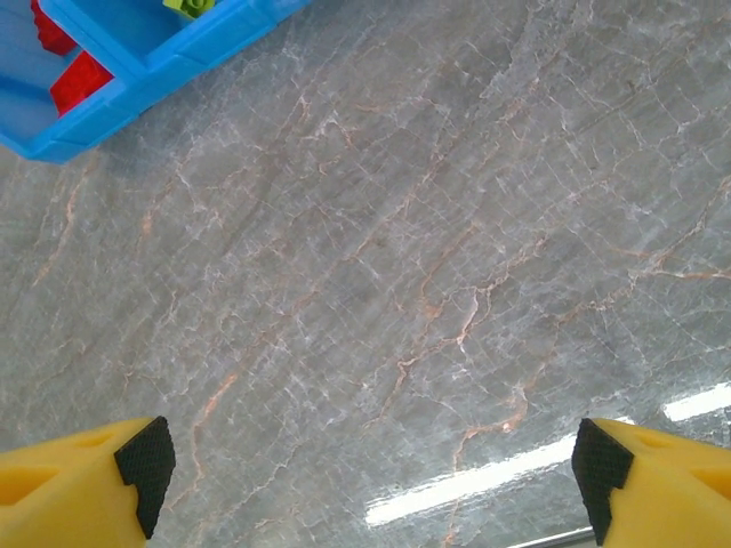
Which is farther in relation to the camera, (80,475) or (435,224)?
(435,224)

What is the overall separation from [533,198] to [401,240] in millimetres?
94

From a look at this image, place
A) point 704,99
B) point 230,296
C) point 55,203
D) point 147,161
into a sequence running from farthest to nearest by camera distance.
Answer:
point 55,203 → point 147,161 → point 230,296 → point 704,99

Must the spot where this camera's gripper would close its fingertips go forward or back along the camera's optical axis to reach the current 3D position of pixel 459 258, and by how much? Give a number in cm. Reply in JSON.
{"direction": "forward", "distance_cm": 21.6}

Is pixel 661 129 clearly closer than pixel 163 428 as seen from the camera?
No

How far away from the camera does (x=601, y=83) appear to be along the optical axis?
10.70 inches

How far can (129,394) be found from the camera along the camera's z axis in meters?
0.44

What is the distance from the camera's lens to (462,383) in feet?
1.02

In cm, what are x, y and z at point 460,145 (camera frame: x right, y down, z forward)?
(6.2, -8.6, 30.6)

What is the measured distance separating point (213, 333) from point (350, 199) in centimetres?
17.6

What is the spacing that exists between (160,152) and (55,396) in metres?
0.30

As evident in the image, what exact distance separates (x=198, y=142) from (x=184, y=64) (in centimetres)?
7.6

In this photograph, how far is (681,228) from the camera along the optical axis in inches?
10.17

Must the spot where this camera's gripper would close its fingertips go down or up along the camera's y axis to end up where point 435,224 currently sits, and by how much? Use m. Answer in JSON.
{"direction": "up", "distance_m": 0.067}

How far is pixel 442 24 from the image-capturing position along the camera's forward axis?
1.010 ft

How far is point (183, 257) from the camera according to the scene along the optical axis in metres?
0.41

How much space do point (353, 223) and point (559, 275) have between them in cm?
14.9

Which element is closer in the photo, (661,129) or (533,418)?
(661,129)

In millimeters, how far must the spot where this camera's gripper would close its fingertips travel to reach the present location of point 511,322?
224

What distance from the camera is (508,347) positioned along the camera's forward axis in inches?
11.74

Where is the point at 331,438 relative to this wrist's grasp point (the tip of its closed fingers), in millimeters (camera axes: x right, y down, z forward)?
(-31, 99, 259)

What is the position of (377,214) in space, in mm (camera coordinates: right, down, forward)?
(5, -42, 331)

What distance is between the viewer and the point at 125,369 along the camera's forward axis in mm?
441

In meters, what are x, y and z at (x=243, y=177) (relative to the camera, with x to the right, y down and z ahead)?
(-0.107, -0.078, 0.377)

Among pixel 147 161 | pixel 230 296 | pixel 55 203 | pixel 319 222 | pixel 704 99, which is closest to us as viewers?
pixel 704 99

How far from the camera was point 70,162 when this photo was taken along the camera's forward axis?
462mm

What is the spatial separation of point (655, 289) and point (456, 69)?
0.626 feet
